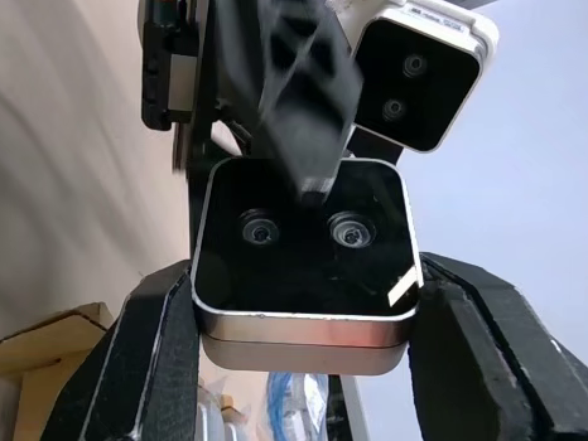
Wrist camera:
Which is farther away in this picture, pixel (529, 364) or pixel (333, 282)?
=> Pixel (333, 282).
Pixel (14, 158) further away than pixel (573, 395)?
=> Yep.
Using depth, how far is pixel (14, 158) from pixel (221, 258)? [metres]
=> About 0.16 meters.
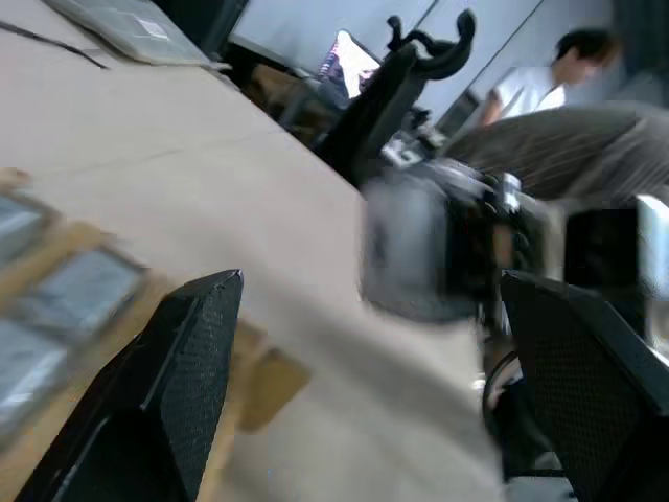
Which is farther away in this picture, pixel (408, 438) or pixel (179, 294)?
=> Pixel (408, 438).
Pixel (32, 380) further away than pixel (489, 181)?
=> Nope.
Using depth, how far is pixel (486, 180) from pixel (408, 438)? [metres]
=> About 0.20 meters.
